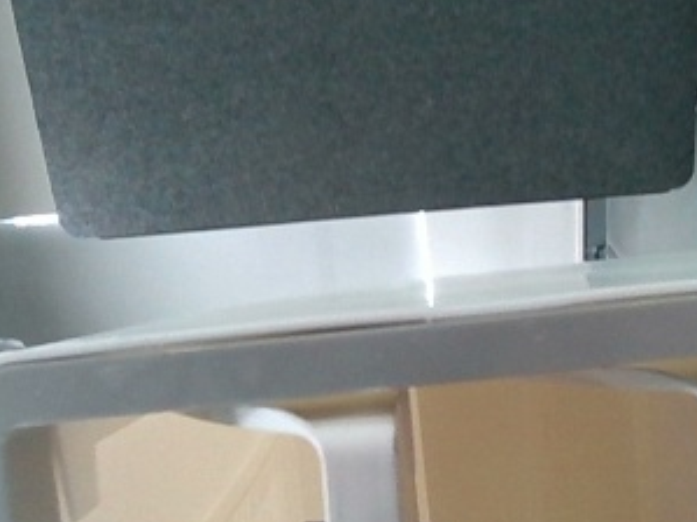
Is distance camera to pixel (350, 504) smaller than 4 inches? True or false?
false
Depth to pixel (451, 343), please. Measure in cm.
Maybe 14.5 centimeters.
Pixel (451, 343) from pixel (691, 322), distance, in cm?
Roughly 4.0 centimeters in a straight line.
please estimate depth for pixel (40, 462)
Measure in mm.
I'd estimate 162 millimeters.
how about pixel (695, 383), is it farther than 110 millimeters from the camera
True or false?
true
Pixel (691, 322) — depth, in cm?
About 14.4 centimeters.
